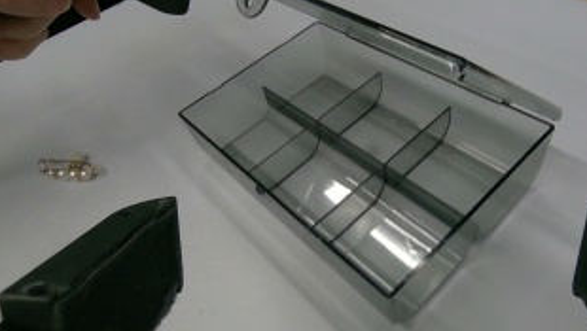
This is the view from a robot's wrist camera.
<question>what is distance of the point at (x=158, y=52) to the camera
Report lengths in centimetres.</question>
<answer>It's 42.4 centimetres away.</answer>
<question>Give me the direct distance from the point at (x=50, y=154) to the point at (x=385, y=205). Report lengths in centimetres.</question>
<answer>It's about 28.3 centimetres.</answer>
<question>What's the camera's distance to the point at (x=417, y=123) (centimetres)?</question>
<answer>It's roughly 27.4 centimetres from the lens.</answer>
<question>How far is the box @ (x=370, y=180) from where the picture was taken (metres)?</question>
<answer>I'd estimate 0.246 metres.</answer>
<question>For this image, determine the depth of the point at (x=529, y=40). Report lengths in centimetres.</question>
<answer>It's about 30.4 centimetres away.</answer>
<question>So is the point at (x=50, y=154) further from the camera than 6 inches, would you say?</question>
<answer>yes</answer>
